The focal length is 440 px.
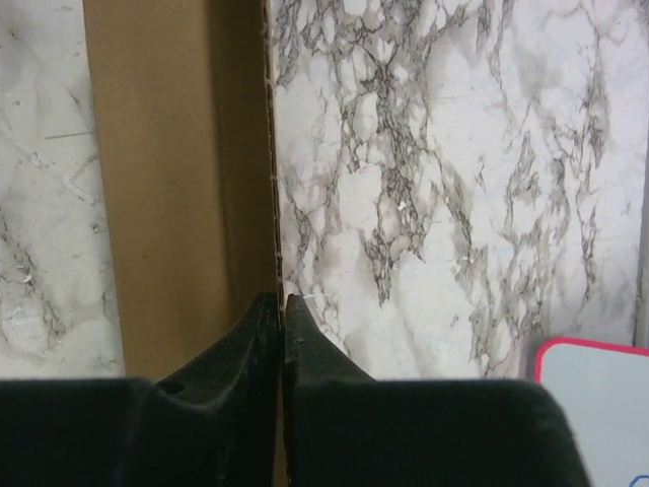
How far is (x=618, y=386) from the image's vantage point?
0.419 m

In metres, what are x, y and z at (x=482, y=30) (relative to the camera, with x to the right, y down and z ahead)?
(0.141, -0.190, 0.401)

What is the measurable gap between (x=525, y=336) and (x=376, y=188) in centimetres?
23.5

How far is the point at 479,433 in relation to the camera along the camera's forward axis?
0.031m

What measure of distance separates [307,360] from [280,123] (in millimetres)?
288

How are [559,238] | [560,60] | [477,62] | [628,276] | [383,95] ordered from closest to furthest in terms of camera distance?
[383,95]
[477,62]
[560,60]
[559,238]
[628,276]

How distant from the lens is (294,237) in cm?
36.3

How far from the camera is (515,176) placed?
436 mm

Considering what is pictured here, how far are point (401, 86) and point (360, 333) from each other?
8.56 inches

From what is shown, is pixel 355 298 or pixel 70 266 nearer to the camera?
pixel 70 266

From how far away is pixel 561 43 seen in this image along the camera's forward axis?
0.434 meters

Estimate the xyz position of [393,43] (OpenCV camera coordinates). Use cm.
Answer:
(5.8, -16.8, 37.2)

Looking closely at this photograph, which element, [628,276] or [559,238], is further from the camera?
[628,276]

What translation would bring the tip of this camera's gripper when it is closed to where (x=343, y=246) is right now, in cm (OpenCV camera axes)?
(3.0, -1.8, 23.2)

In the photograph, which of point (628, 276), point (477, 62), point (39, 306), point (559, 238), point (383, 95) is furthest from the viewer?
point (628, 276)

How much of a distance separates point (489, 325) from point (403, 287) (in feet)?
0.362

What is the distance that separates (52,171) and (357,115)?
0.236m

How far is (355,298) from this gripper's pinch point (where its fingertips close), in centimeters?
24.8

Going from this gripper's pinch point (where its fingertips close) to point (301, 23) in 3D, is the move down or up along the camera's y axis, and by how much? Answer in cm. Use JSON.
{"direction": "up", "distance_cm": 19.1}

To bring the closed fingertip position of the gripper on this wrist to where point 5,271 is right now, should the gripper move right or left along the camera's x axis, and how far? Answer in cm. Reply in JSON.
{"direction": "left", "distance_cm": 20.8}

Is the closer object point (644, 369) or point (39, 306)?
point (39, 306)

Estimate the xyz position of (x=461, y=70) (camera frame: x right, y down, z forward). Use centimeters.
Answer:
(12.2, -15.4, 39.9)

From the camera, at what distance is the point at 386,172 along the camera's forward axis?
0.386 m

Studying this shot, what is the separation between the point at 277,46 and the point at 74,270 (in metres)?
0.226

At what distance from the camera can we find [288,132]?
1.147 ft

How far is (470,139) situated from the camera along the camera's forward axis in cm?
41.1

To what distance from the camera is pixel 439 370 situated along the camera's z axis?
0.435m
